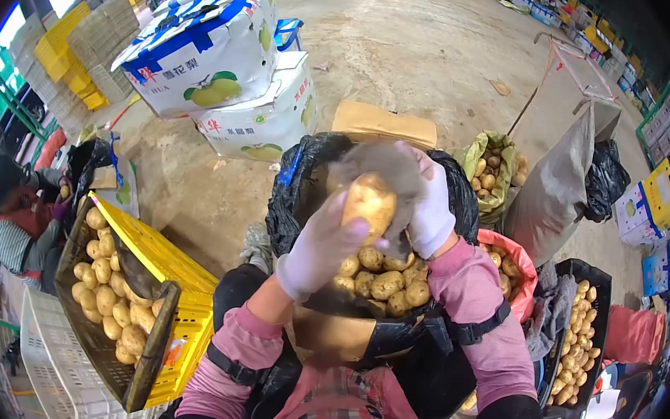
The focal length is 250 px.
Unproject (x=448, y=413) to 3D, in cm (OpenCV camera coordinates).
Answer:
(20.9, 36.2, 29.4)

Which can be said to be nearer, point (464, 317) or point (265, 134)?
point (464, 317)

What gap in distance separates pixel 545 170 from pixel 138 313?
1.171 metres

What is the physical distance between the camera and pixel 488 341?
0.232 metres

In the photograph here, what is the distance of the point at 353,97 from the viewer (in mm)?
1167

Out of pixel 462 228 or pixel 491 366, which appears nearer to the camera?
pixel 491 366

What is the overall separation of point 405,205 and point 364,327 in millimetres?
283

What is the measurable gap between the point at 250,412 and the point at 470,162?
839 mm

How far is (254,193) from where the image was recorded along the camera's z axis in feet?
3.214

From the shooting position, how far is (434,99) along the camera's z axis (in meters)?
1.166

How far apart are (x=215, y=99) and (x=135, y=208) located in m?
0.772

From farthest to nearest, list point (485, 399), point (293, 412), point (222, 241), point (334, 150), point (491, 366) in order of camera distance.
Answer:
point (222, 241) → point (334, 150) → point (293, 412) → point (491, 366) → point (485, 399)

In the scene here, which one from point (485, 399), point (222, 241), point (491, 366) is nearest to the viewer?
point (485, 399)

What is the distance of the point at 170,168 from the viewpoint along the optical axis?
1070mm

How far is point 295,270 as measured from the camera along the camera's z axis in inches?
10.40

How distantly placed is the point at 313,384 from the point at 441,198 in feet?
1.412

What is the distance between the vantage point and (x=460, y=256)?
25.6 centimetres

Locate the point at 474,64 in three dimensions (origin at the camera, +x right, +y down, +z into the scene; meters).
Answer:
(1.043, -1.086, 1.389)

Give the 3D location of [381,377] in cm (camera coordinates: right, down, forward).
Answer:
(9.6, 33.8, 40.8)

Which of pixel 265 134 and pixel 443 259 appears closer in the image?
pixel 443 259

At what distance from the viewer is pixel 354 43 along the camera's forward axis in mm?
1434

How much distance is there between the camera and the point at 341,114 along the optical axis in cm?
64.5

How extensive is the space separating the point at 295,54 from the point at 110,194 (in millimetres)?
1015
